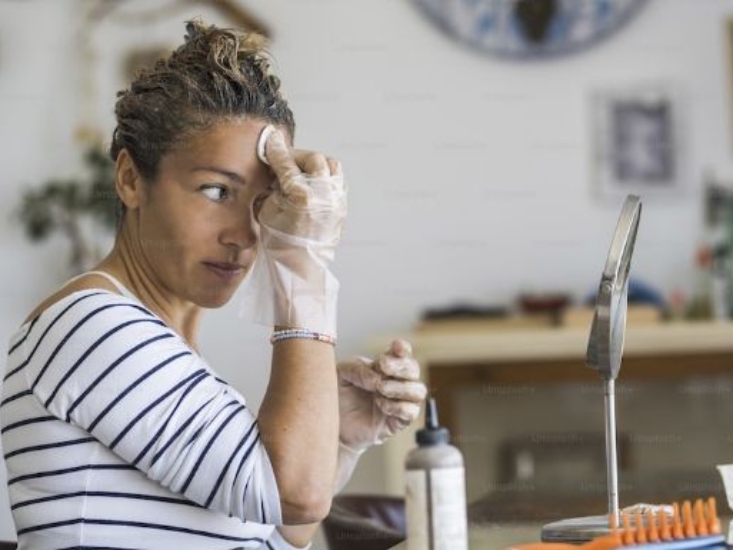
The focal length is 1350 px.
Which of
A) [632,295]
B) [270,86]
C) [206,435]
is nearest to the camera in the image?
[206,435]

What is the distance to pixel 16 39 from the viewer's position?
4.23 metres

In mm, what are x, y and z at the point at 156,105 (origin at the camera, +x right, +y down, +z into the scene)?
(-255, -206, 1636)

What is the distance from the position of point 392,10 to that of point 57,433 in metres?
2.85

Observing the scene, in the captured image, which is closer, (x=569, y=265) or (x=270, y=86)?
(x=270, y=86)

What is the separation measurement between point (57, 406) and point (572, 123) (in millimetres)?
2813

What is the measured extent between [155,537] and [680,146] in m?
2.85

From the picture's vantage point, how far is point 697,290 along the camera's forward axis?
3933 mm

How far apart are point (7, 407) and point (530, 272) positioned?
265 cm

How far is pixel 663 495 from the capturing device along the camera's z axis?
2.07 meters

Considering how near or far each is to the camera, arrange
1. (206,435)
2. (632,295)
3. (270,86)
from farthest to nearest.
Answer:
(632,295) → (270,86) → (206,435)

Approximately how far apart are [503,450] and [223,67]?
250 cm

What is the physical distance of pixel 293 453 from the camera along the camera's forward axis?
1441 mm

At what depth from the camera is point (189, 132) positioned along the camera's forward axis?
1614mm

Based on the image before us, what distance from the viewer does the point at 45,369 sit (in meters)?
1.46

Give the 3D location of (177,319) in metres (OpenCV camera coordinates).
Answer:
(-0.24, 0.06, 1.73)

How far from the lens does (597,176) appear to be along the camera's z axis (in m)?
4.01

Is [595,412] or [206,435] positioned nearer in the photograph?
[206,435]

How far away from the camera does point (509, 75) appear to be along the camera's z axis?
4052 mm

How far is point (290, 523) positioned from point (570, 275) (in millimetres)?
2632

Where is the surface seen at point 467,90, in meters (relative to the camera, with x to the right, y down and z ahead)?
(0.31, -0.56, 4.08)

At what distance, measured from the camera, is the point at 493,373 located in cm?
366
